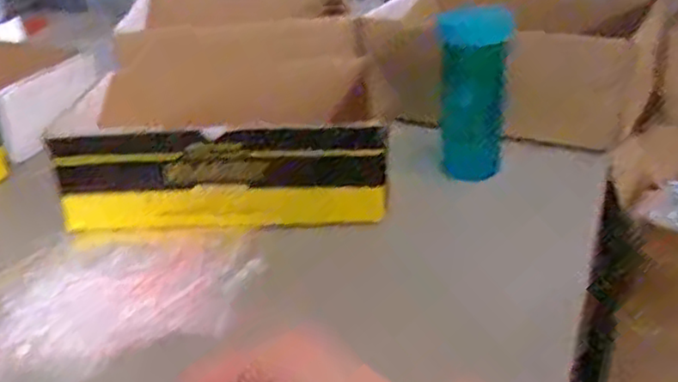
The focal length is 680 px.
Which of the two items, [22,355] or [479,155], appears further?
[479,155]

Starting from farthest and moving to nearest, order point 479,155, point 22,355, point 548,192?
1. point 548,192
2. point 479,155
3. point 22,355

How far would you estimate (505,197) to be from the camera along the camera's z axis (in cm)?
78.5

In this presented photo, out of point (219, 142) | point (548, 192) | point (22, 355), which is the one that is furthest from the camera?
point (548, 192)

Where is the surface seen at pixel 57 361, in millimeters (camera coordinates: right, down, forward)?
(-203, 123, 497)

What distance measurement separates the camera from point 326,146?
23.94 inches

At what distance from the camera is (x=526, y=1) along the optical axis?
101.5 centimetres

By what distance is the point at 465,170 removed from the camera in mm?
709

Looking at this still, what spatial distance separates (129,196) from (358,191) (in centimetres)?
20.9

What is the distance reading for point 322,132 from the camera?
0.604 metres

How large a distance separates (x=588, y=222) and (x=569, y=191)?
0.042 metres

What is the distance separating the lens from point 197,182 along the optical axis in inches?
24.47

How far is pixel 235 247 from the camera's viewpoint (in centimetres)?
61.6

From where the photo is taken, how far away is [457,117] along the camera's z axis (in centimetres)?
71.1

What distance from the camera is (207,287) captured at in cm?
54.1

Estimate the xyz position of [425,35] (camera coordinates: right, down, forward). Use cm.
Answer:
(9.3, -16.6, 72.4)

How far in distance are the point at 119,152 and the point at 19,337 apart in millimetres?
182

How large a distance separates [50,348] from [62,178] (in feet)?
0.591

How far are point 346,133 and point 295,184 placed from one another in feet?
0.225

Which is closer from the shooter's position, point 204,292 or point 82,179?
point 204,292

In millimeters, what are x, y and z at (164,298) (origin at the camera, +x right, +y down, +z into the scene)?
(-136, 84, 537)

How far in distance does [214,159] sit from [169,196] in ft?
0.179

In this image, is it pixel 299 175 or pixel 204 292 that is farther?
pixel 299 175
